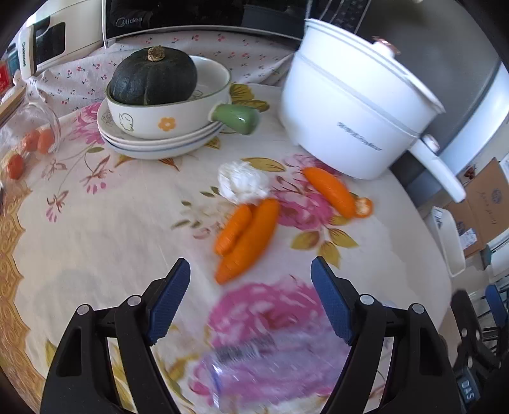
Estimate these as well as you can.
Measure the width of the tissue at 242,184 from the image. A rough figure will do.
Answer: about 5 centimeters
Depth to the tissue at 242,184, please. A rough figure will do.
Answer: about 18 centimeters
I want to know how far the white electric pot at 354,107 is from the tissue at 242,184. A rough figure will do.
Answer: about 15 centimeters
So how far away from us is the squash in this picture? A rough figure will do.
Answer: about 14 centimeters
